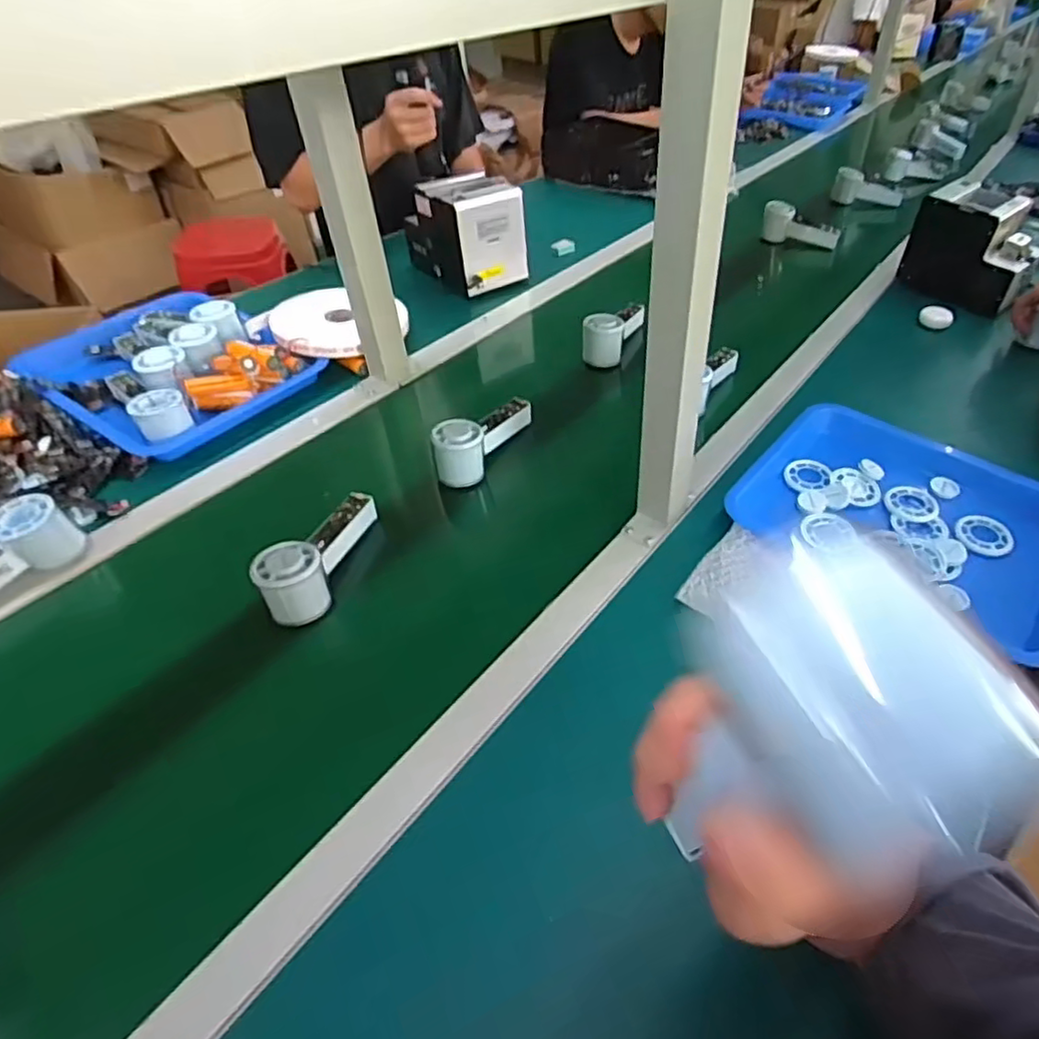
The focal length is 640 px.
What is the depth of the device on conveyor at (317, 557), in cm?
63.3
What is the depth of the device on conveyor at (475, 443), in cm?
75.9
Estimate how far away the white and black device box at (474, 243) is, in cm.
105.4
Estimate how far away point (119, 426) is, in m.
0.802
